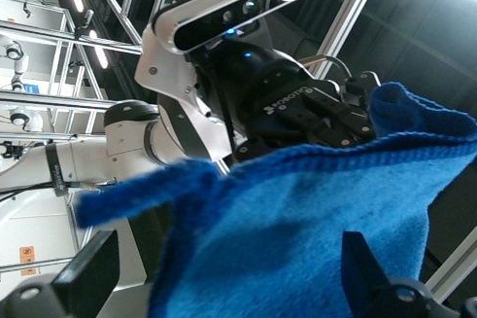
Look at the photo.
> how much do i slide the jaws over and up or down so they're lined up on the towel near (300, 243)
Reply in plain English.
In the wrist camera view, aligning the jaws with the towel near (300, 243) takes a move of 27 mm to the right and 15 mm up.
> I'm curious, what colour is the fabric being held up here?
Bright blue
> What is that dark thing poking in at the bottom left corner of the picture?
It's a black finger of the gripper that the camera is mounted on.
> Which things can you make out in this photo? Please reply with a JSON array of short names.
["cloth", "robot arms", "gripper fingers", "metal frame", "ceiling lights", "cable", "orange sign"]
